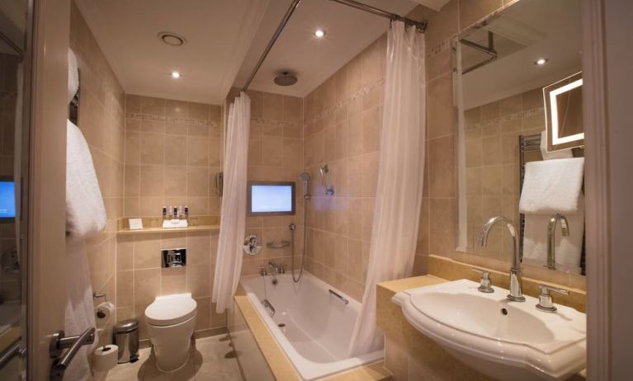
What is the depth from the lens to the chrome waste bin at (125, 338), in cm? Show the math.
Edge pixels: (125, 319), (125, 363)
True size across the view ≈ 36.7 cm
Size in pixels = 363 - 319 = 44 px
Focal length ≈ 270 px
Depth = focal length · true size / size in pixels = 270 · 36.7 / 44 = 225.2 cm
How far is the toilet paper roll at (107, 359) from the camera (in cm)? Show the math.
Edge pixels: (107, 344), (107, 370)
True size across the view ≈ 16.7 cm
Size in pixels = 370 - 344 = 26 px
Depth = focal length · true size / size in pixels = 270 · 16.7 / 26 = 173.4 cm
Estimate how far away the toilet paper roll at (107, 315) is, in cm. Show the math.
Edge pixels: (105, 301), (105, 326)
True size across the view ≈ 16.1 cm
Size in pixels = 326 - 301 = 25 px
Depth = focal length · true size / size in pixels = 270 · 16.1 / 25 = 173.9 cm
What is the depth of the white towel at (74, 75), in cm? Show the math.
Edge pixels: (71, 49), (70, 102)
True size across the view ≈ 21.4 cm
Size in pixels = √((71 - 70)² + (102 - 49)²) = 53 px
Depth = focal length · true size / size in pixels = 270 · 21.4 / 53 = 109.0 cm
